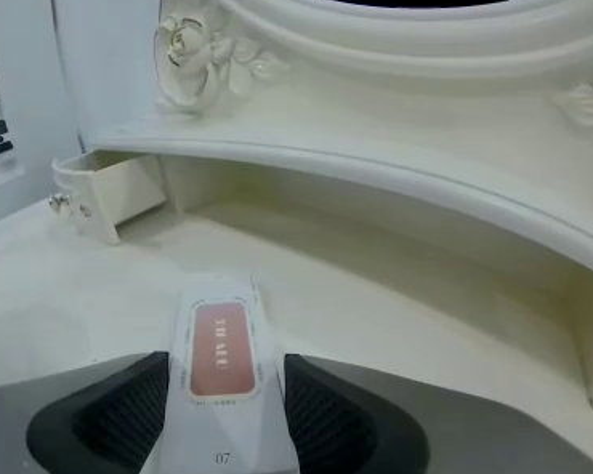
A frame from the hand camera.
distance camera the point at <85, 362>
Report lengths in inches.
about 3.8 in

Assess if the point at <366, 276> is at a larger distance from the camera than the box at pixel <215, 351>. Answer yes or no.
yes

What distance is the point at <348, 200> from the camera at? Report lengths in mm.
about 239 mm

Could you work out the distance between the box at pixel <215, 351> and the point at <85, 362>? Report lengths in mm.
about 85 mm

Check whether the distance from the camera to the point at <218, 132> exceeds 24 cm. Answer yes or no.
no

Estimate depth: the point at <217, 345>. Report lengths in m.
about 0.105 m

